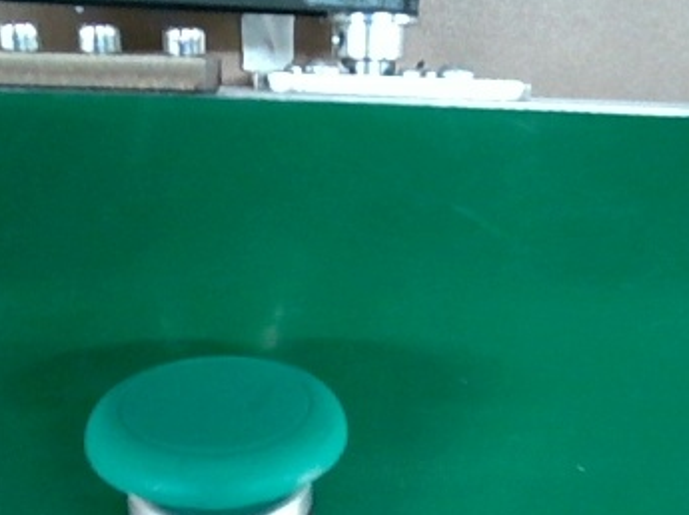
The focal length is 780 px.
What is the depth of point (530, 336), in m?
0.15
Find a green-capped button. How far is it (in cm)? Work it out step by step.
Location: (220, 434)
Edge pixels: (86, 435), (346, 435)
Size in the image = 346 − 86 = 260 px
Actual size ≈ 4.3 cm
Distance from the camera = focal length × actual size / size in the image = 780 × 4.3 / 260 = 12.9 cm
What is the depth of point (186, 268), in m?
0.14
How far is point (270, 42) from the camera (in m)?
0.18
